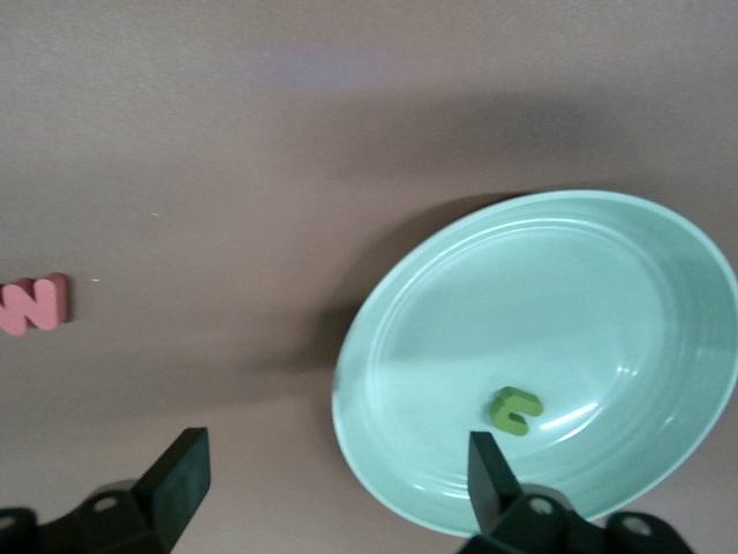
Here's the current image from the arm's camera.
the green plate located at (542,358) vs point (438,119) farther	green plate located at (542,358)
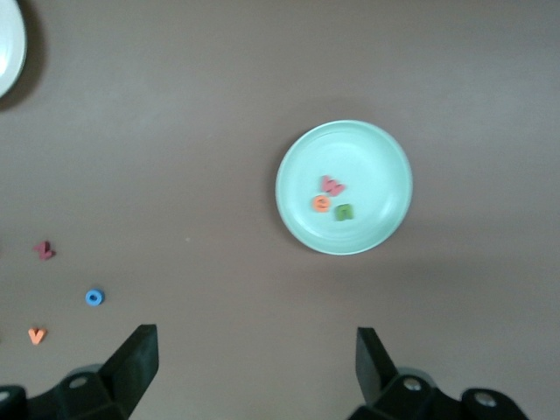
point (431,177) vs point (56,395) farther	point (431,177)
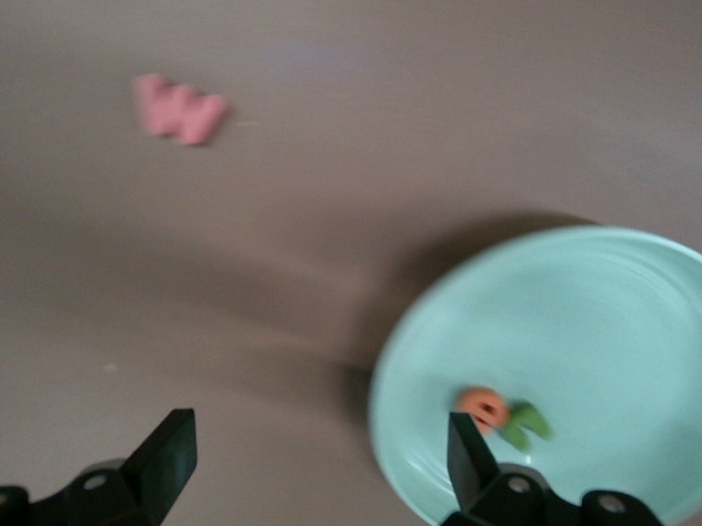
point (54,512) vs the plate located at (573,342) farther	plate located at (573,342)
